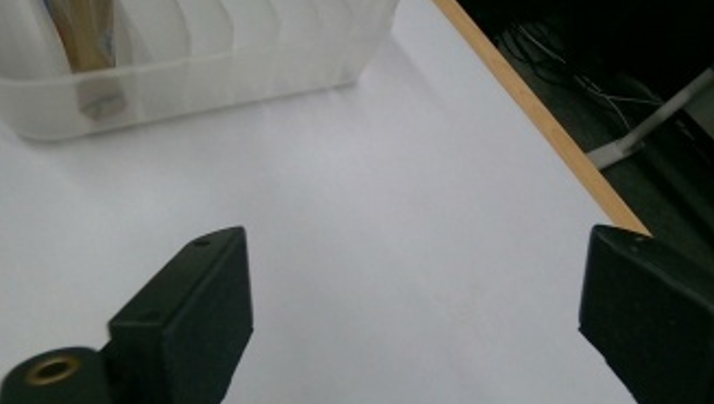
Comparing how far the surface at (x=601, y=280) and the surface at (x=239, y=105) are from the camera, the nearer is the surface at (x=601, y=280).
The distance between the lens and the surface at (x=114, y=75) is 21.9 cm.
The surface at (x=512, y=280) has a depth from the camera of 29.8 cm.
Measured point to point, the surface at (x=114, y=75) and the surface at (x=601, y=280) are 21.6 cm apart.
The estimated depth of the surface at (x=695, y=256) from the camera is 145.8 cm.
